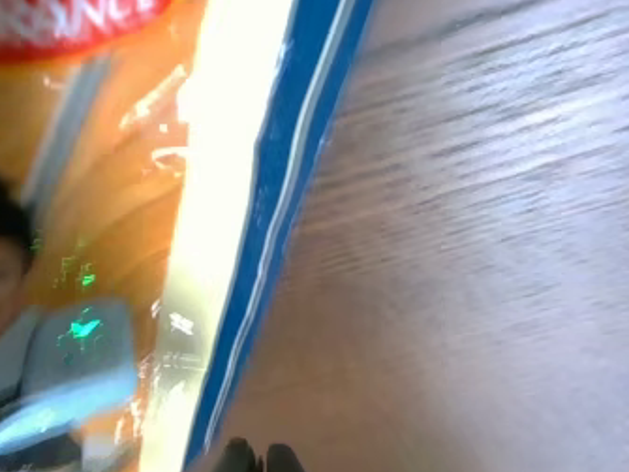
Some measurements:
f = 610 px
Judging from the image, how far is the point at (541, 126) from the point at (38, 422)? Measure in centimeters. 9.3 centimeters
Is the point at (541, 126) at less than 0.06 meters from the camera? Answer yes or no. no
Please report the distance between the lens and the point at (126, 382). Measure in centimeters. 10.2 centimeters
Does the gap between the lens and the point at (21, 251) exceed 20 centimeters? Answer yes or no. no
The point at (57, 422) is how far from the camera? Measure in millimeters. 96 millimeters
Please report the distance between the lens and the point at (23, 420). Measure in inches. 3.7 inches
